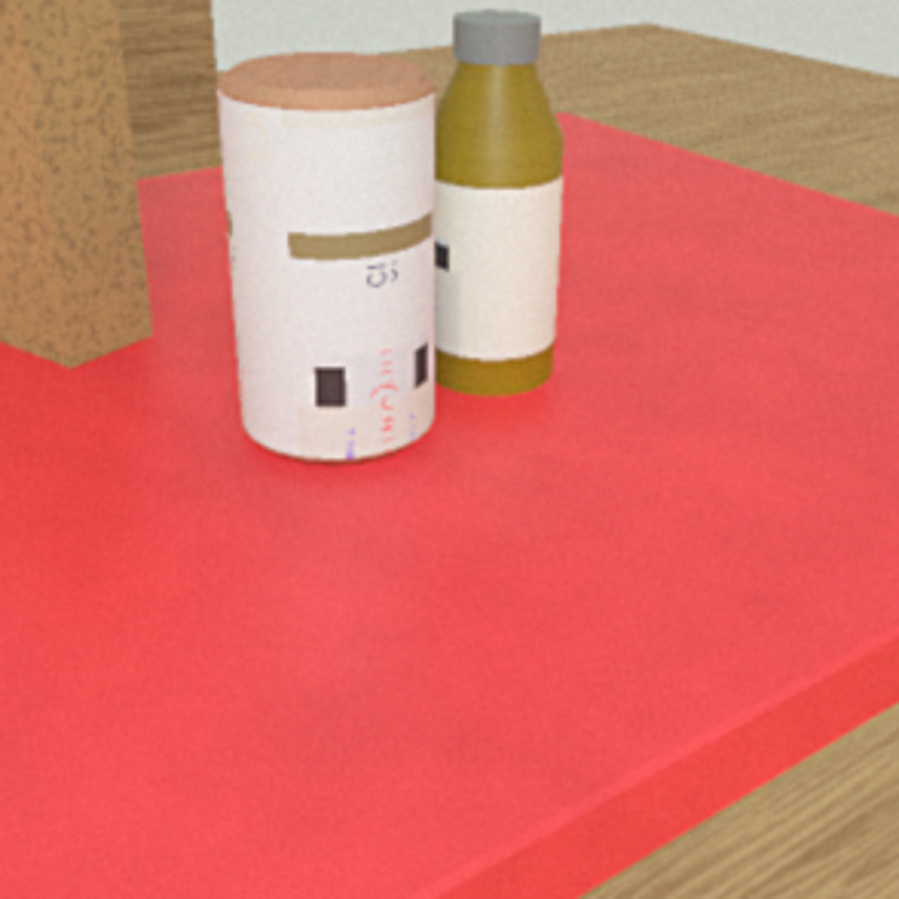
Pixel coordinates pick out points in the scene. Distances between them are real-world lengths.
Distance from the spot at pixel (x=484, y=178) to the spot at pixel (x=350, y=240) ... 71 millimetres
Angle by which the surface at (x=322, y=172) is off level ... 90 degrees
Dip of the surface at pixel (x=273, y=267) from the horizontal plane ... 90 degrees
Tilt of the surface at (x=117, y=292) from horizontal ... 90 degrees
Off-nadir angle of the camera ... 62 degrees
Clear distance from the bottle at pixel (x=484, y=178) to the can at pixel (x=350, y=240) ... 15 millimetres
